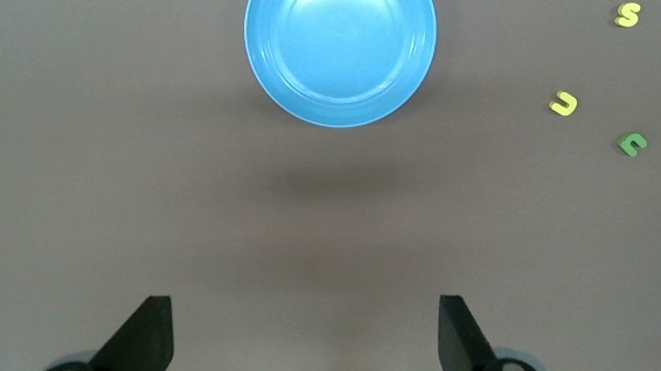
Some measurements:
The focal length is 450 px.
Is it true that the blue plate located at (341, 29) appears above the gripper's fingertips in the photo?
yes

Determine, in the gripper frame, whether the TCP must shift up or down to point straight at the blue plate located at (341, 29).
up

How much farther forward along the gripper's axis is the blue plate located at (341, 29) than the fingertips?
33 centimeters

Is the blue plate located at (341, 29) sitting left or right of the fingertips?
right

